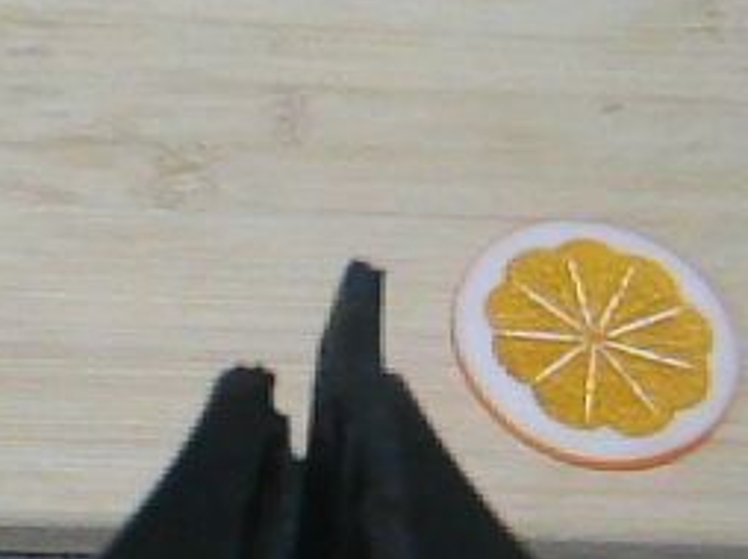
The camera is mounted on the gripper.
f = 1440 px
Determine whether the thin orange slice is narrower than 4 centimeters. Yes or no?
no
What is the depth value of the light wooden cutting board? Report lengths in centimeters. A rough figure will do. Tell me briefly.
About 35 centimeters.
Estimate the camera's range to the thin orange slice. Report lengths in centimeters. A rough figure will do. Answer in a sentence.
That's 29 centimeters.
